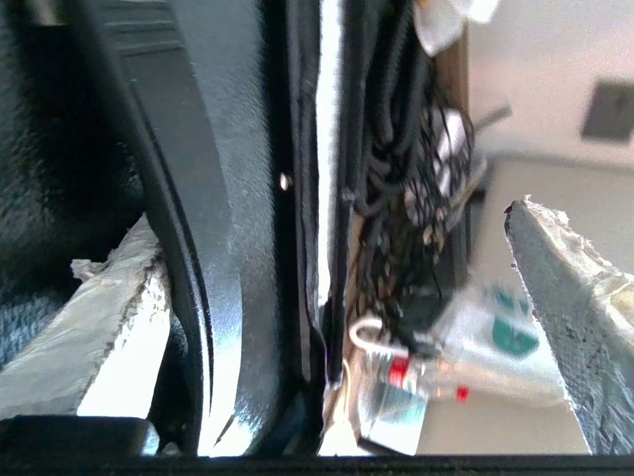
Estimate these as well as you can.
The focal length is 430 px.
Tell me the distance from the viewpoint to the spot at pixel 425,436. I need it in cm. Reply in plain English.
In this image, the depth of the spot at pixel 425,436 is roughly 76.5cm.
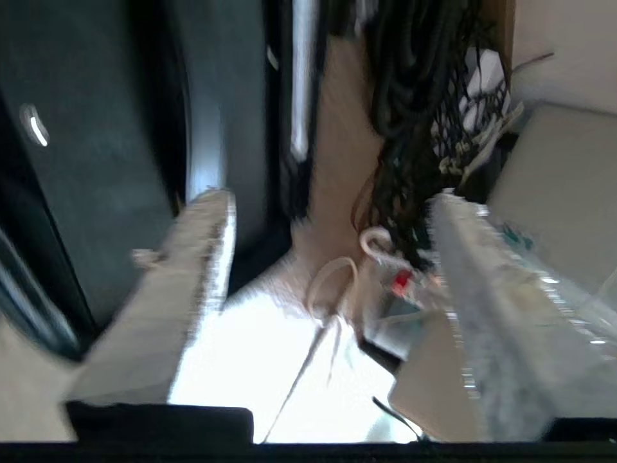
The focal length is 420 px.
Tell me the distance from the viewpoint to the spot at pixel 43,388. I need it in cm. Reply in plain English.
In this image, the depth of the spot at pixel 43,388 is roughly 40.3cm.
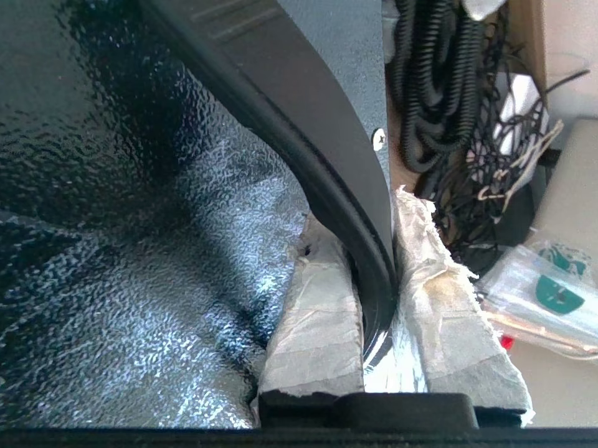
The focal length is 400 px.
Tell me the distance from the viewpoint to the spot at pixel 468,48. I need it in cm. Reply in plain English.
In this image, the depth of the spot at pixel 468,48 is roughly 54.1cm.
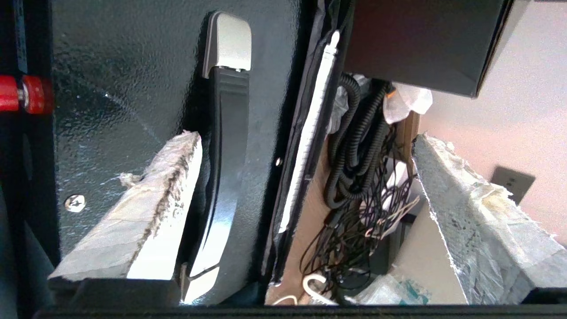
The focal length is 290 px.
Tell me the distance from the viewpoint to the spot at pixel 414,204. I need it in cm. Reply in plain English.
In this image, the depth of the spot at pixel 414,204 is roughly 104.2cm.
